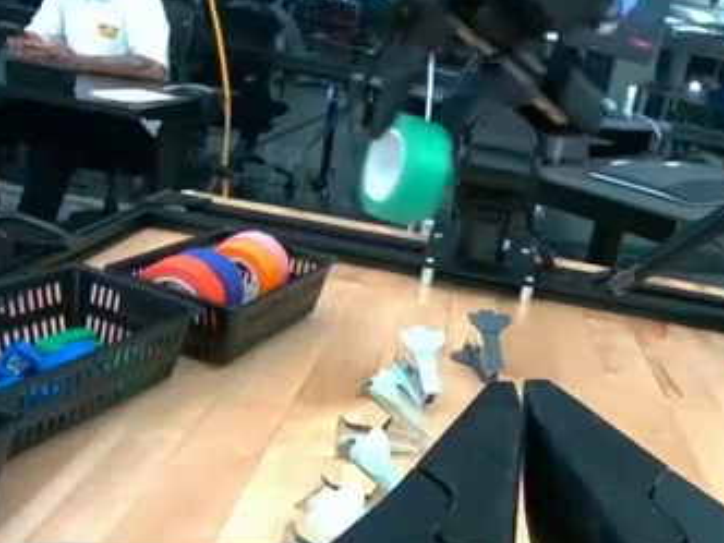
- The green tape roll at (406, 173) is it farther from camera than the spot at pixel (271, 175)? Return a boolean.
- False
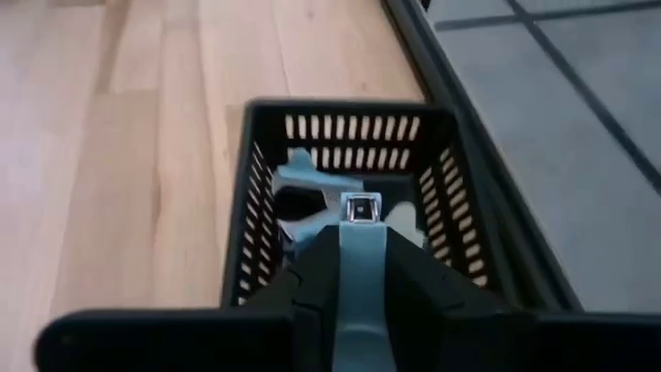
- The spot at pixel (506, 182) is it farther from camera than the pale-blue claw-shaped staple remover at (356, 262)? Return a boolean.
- True
